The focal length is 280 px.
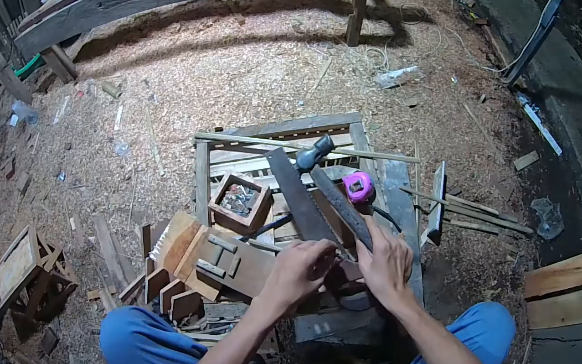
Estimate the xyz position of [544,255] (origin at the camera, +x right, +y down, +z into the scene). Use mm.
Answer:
(1108, 361, 833)

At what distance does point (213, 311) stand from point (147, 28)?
1518mm

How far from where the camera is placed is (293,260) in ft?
1.317

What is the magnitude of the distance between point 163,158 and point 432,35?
1.605 m

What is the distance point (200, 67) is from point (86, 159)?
73.5 centimetres

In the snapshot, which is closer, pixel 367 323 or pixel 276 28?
pixel 367 323

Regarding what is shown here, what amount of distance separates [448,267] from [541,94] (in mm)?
1390

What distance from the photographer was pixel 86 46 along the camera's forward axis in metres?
1.350

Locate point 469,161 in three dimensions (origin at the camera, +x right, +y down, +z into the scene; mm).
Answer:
(753, -79, 1016)

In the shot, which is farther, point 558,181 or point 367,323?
point 558,181

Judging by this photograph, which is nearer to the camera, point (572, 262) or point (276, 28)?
point (572, 262)

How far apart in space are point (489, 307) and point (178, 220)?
0.615 metres

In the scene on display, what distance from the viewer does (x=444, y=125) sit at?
1.097 meters

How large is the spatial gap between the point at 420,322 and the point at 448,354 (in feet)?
0.229

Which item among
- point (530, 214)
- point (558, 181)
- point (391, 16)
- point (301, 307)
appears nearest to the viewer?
point (301, 307)

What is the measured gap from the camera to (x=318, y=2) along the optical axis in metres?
1.294

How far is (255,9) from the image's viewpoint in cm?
129.8

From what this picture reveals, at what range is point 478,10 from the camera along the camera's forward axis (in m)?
1.796

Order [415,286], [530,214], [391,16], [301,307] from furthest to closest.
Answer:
[391,16]
[530,214]
[415,286]
[301,307]

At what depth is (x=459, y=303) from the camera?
816mm

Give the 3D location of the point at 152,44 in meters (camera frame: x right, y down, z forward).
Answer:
(-0.791, -0.738, 1.292)

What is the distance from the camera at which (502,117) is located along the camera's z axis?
1.108 metres

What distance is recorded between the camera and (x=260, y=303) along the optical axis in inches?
15.05
